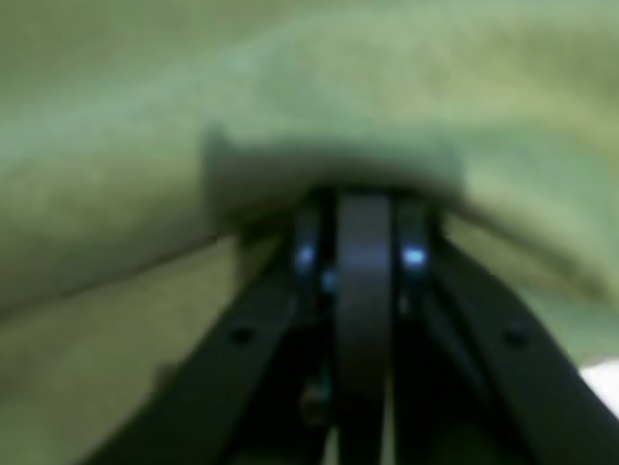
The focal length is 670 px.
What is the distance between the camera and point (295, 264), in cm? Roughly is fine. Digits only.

10

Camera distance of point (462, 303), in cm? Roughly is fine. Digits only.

9

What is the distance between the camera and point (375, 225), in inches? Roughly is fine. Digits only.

4

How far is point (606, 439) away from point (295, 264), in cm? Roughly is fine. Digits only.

5

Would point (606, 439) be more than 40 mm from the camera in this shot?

yes

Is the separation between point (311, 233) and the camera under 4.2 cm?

no

